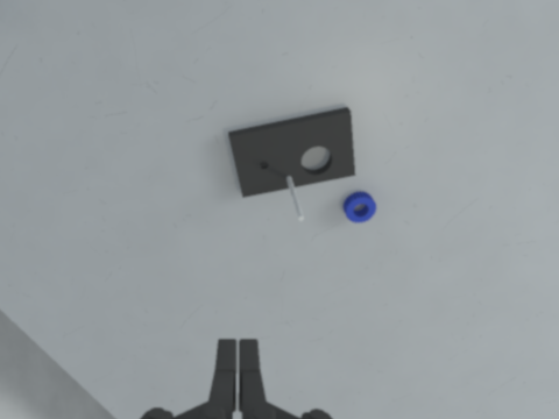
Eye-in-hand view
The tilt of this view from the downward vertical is 32 degrees.
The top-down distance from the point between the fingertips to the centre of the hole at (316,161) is 0.081 metres.
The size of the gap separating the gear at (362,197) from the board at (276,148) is 0.022 metres.
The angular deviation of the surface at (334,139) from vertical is 90 degrees.
